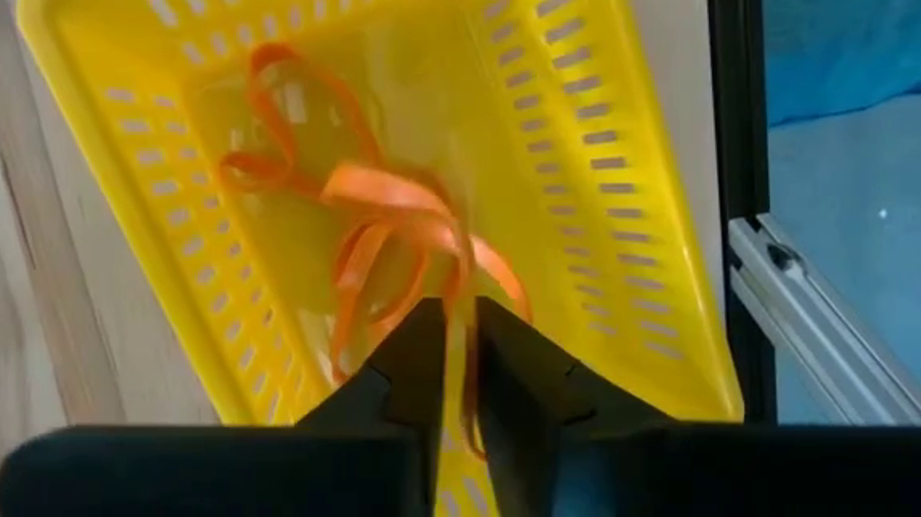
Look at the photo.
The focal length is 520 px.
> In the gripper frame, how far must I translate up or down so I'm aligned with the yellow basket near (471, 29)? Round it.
up by 6 centimeters
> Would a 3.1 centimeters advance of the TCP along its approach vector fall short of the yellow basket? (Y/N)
Y
